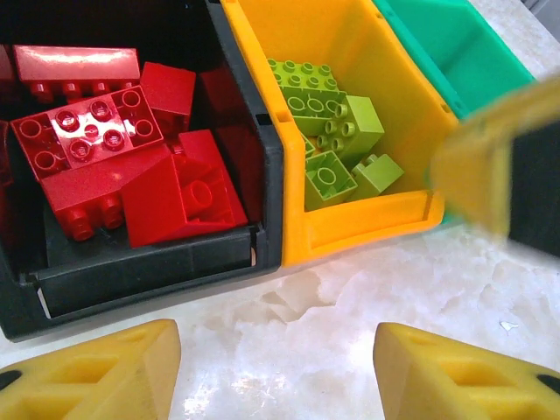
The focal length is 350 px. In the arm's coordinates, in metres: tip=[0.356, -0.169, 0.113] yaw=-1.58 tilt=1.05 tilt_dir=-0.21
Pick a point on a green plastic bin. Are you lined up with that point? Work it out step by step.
Green plastic bin: at (455, 52)
Going straight down, the gripper lands at: (212, 378)
Offset right in the image ≈ 0.183 m
Offset up in the image ≈ 0.274 m
Image right, in the arm's axes = (cos(yaw), sin(yaw)) = (cos(-1.58), sin(-1.58)) = (-0.009, -1.000)
Image up, in the arm's axes = (-sin(yaw), cos(yaw)) = (1.000, -0.009)
Move = offset right × image right + offset up × image up = 0.183 × (-0.009, -1.000) + 0.274 × (1.000, -0.009) = (0.272, -0.185) m
Goal = tip + move = (0.356, -0.169) + (0.272, -0.185) = (0.628, -0.354) m
Length of the move = √(0.272² + (-0.185)²) = 0.329 m
Lined up (within 0.02 m)? 0.329 ≥ 0.02, so no
